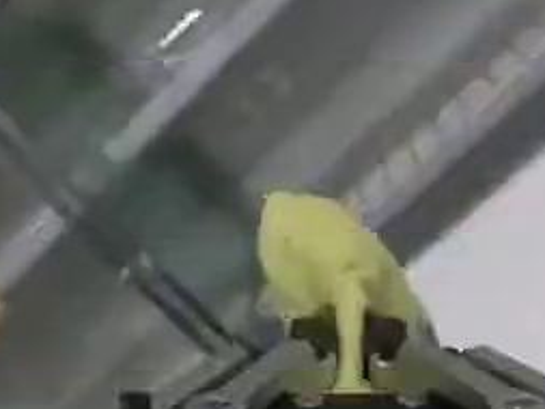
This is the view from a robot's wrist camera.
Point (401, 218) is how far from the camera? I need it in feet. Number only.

4.9

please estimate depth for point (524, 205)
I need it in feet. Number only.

2.0

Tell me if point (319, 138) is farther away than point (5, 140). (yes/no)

yes

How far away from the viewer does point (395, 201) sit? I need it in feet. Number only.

3.7

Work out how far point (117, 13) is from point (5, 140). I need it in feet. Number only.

1.6

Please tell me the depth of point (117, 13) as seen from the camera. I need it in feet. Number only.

4.8

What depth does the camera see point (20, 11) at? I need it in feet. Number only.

4.4

